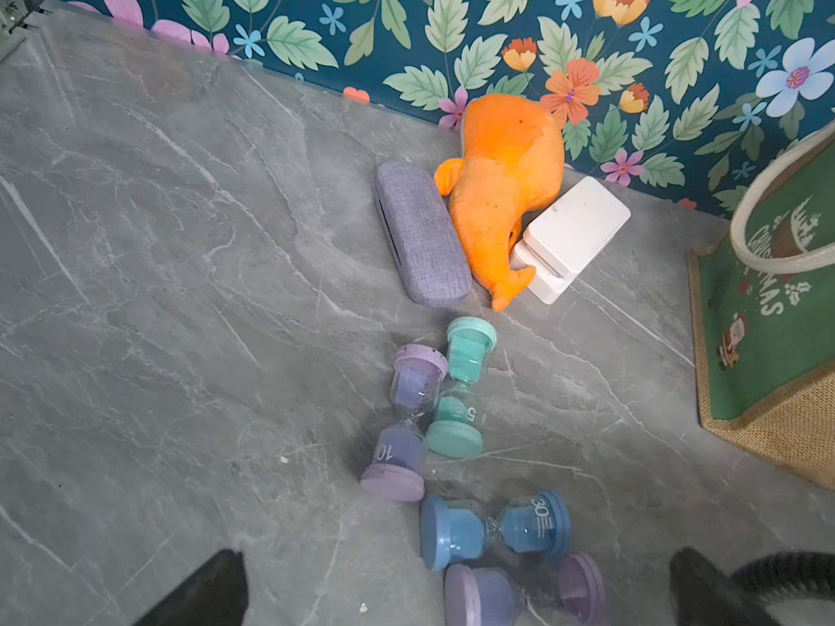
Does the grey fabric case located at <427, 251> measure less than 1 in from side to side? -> No
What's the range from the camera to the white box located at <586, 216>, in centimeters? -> Looks like 45.3 cm.
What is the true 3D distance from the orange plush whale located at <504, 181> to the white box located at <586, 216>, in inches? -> Straight line: 3.8 in.
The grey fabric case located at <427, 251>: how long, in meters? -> That's around 0.152 m.
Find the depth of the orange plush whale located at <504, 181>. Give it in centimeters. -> About 41.9 cm from the camera.
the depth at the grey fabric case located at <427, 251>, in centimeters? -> It's 38.2 cm away.
